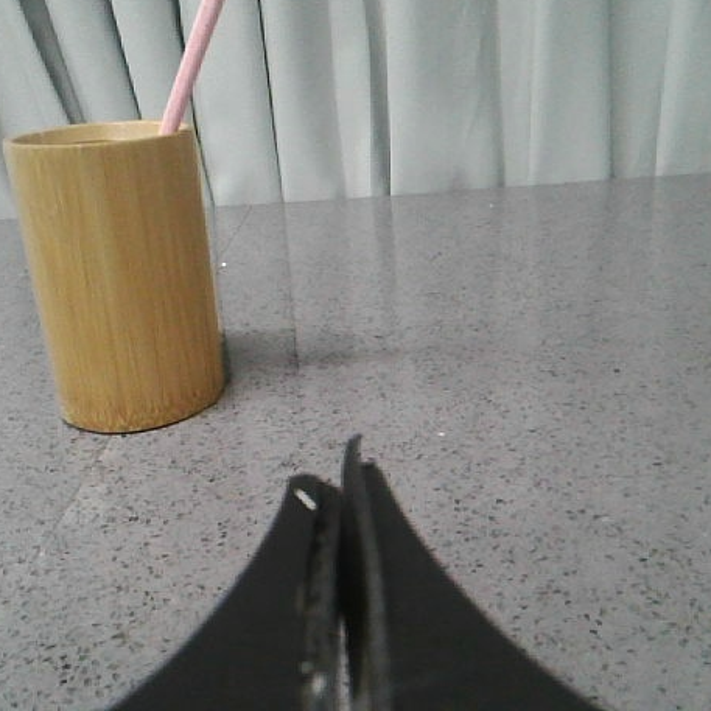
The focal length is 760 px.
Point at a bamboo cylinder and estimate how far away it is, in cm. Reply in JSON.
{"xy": [108, 190], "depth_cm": 31.2}
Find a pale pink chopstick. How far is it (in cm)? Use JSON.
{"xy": [192, 53], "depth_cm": 31.3}
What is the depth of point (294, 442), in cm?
33.2
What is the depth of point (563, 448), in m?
0.311
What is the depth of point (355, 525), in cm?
9.4
